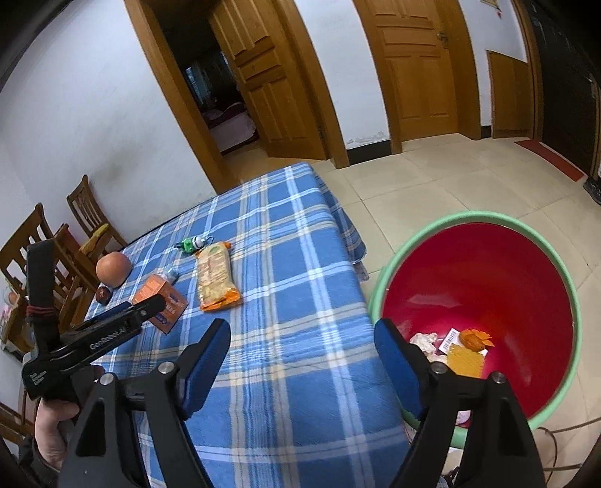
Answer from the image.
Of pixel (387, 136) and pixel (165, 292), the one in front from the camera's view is pixel (165, 292).
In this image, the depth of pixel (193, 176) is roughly 146 centimeters.
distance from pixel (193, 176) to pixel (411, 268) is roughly 164 centimeters
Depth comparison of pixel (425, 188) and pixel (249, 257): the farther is pixel (425, 188).
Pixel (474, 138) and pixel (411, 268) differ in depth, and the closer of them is pixel (411, 268).
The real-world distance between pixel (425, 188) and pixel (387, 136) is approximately 57 centimeters.
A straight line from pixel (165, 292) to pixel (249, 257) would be 11 centimeters long.
